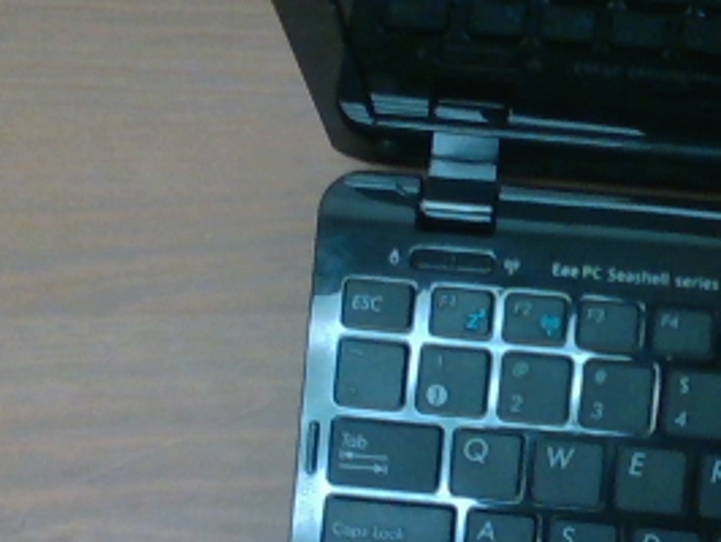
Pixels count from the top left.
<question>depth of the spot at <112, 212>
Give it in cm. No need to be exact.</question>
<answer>About 34 cm.</answer>
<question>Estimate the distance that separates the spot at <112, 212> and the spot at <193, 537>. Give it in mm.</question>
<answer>About 68 mm.</answer>
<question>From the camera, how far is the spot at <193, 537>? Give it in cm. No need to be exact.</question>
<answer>About 33 cm.</answer>
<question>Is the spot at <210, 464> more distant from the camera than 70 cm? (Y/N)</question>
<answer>N.</answer>
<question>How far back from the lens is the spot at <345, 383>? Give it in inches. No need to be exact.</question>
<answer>About 12 in.</answer>
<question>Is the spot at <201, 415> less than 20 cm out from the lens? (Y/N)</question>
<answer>N.</answer>
